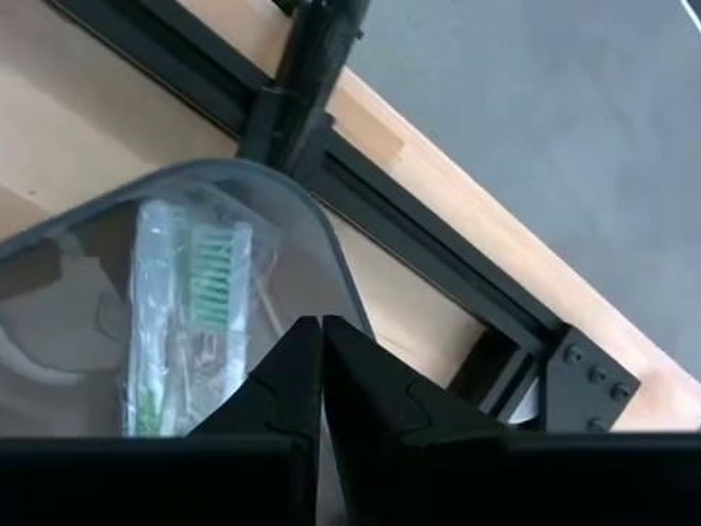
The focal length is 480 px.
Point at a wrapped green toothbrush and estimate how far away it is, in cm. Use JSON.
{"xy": [184, 316], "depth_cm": 16.7}
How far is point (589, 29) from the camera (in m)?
1.200
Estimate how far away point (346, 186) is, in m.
0.158
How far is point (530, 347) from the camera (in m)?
0.198
